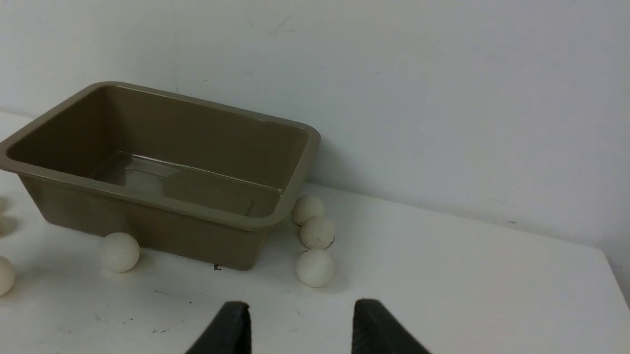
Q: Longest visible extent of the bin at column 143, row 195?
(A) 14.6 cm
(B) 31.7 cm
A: B
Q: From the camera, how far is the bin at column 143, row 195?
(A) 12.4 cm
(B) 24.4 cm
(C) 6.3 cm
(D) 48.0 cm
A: D
